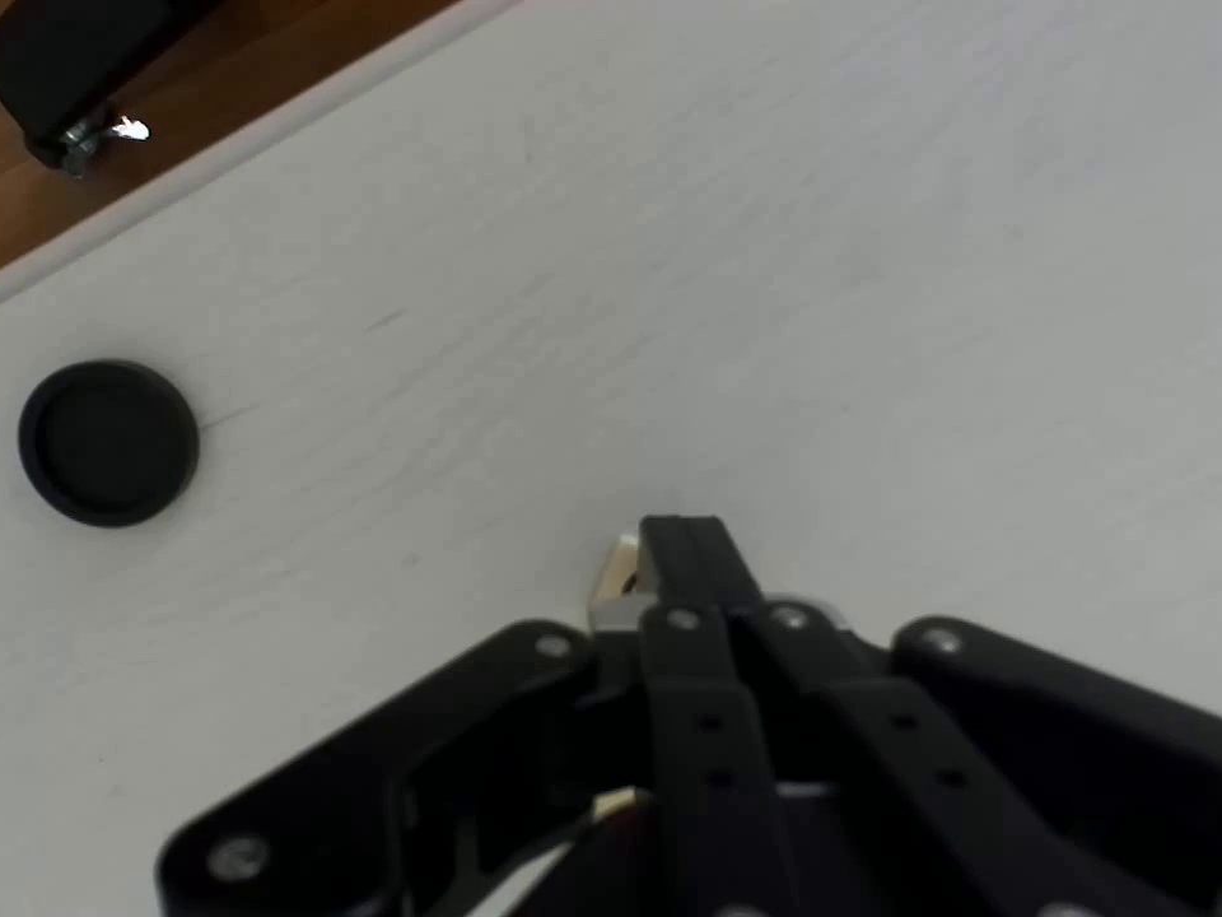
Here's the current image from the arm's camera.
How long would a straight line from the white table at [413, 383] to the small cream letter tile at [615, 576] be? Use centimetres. approximately 5.4 centimetres
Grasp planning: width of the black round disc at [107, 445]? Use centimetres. approximately 3.3 centimetres
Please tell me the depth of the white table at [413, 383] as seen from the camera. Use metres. approximately 0.173 metres
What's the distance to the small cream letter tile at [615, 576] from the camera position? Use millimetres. approximately 182 millimetres
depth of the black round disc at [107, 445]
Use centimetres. approximately 17.3 centimetres
